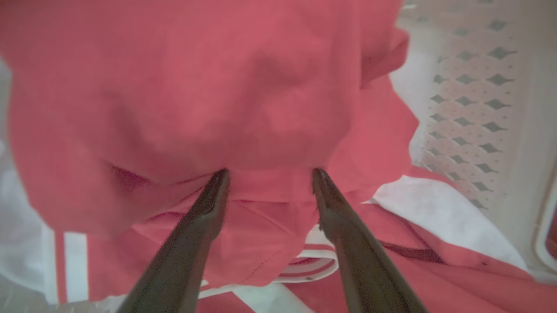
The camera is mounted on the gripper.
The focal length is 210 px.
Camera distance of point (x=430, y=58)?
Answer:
4.7 inches
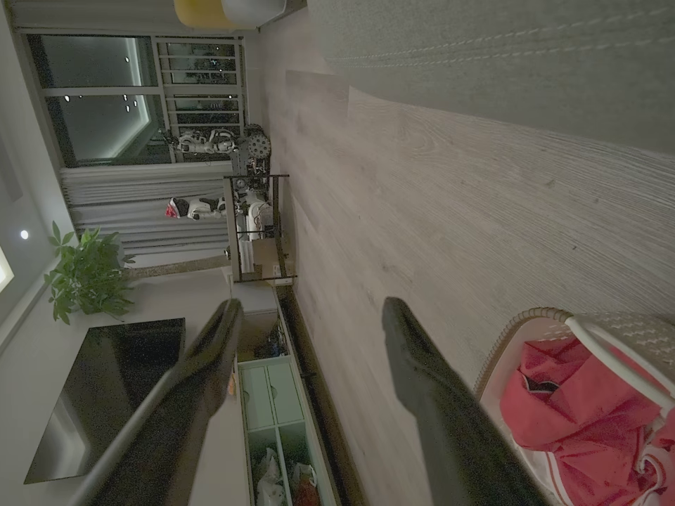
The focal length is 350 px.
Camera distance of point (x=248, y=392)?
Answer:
71.3 inches
